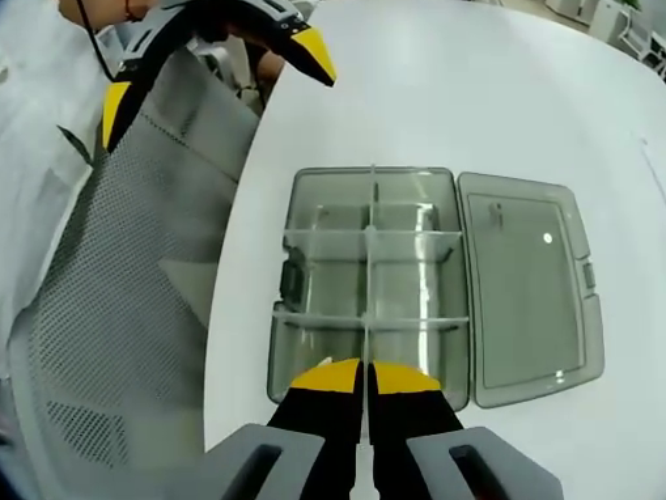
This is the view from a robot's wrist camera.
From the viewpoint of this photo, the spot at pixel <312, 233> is 0.173 m away.
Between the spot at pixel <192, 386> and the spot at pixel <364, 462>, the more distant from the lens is the spot at pixel <192, 386>.
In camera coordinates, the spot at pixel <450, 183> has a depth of 0.183 m.
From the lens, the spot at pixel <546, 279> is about 0.161 m away.
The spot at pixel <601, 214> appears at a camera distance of 0.185 m.
